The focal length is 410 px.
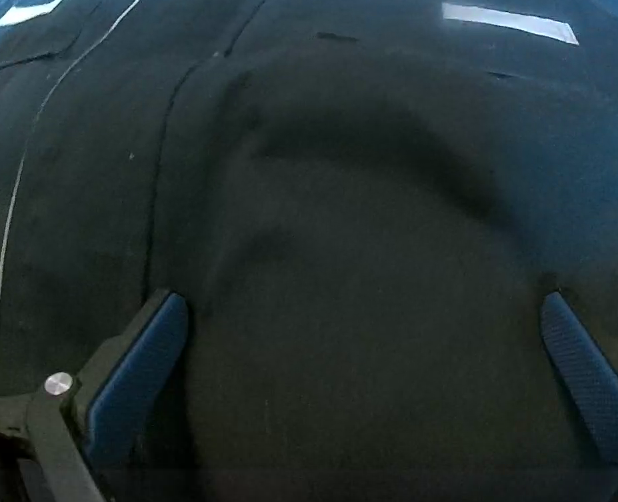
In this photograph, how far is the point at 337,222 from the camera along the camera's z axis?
0.13 meters

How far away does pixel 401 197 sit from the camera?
13.0 centimetres

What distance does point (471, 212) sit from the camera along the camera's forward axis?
0.12 meters

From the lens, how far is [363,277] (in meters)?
0.13

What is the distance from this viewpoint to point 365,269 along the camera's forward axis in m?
0.13

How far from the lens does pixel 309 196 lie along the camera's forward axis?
5.26 inches

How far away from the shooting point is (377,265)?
12.8 cm

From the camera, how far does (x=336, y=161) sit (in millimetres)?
135

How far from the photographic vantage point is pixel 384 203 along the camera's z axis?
0.13 meters
